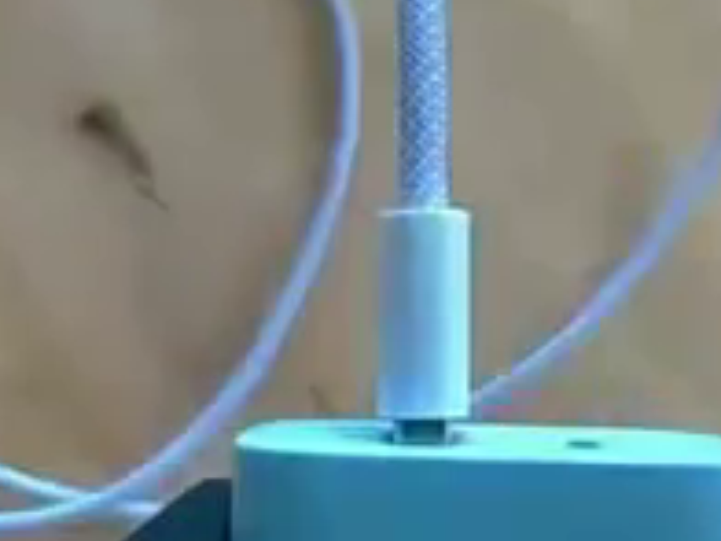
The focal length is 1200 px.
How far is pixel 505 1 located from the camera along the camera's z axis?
25.1cm

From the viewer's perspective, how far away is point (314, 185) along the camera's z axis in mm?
238

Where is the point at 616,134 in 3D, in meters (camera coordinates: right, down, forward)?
(0.054, -0.028, 0.250)

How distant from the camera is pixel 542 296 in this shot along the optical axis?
243mm

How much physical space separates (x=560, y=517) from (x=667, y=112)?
0.183 m

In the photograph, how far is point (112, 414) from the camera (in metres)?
0.225

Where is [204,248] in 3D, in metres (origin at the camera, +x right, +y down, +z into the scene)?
(-0.030, -0.004, 0.233)

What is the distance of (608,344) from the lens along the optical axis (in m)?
0.244

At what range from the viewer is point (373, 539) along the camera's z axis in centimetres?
8.4

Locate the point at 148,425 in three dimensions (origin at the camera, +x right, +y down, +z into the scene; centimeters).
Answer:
(-4.0, 2.9, 22.6)

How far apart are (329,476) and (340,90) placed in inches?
6.50

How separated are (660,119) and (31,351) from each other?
13.6cm

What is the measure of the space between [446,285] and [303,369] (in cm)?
13.7

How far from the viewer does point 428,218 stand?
0.324 feet

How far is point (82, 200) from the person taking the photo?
0.230 metres

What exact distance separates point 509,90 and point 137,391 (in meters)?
0.097

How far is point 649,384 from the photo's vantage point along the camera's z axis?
0.799 feet
